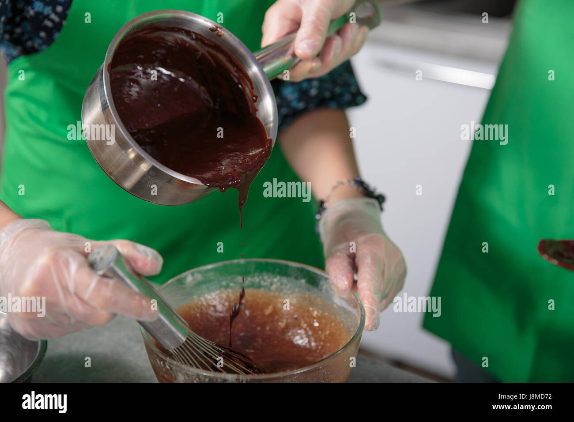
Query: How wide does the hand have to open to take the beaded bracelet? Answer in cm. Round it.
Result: 8 cm
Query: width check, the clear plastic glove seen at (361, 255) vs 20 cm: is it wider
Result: nope
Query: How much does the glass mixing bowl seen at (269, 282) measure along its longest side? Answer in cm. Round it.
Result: 22 cm
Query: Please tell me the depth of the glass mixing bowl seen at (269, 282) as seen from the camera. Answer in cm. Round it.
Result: 87 cm
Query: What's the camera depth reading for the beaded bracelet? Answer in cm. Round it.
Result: 105 cm
